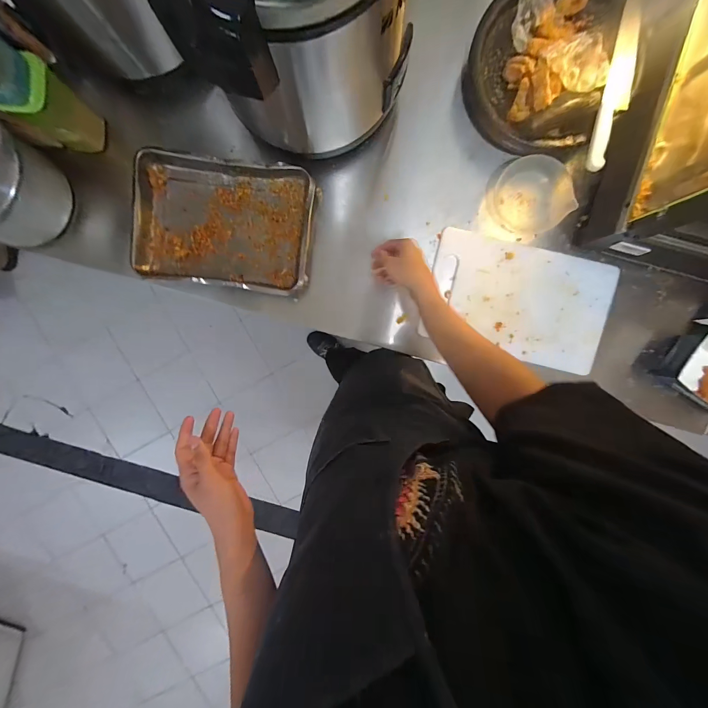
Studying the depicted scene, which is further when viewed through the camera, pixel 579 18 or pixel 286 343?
pixel 286 343

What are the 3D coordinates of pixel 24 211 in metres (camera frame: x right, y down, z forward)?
(-0.670, -0.289, 0.631)

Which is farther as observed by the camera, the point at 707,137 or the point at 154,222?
the point at 154,222

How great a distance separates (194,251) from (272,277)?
190mm

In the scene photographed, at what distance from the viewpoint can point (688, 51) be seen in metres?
0.54

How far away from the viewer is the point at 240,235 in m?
0.72

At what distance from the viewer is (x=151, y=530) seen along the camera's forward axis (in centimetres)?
169.5

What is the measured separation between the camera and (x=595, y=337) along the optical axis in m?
0.69

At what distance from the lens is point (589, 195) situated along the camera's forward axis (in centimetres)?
67.6

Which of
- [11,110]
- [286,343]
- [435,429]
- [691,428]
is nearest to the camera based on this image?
[435,429]

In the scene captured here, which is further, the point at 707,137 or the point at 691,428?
the point at 691,428

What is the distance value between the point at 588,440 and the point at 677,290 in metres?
0.76

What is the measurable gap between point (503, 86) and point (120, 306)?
6.027 ft

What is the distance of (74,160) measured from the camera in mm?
688

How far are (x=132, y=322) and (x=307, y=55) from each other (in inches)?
61.00

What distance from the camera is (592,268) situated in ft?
2.24

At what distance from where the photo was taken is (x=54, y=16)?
1.901 ft

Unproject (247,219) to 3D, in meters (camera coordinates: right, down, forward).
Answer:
(-0.245, -0.310, 0.717)

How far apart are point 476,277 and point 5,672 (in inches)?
116.66

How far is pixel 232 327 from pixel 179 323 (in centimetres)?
26.9

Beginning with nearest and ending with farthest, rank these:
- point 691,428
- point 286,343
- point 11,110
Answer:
point 11,110
point 691,428
point 286,343

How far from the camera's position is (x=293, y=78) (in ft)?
1.74

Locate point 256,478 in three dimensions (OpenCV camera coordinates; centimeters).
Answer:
(-46.9, 60.2, 149.7)
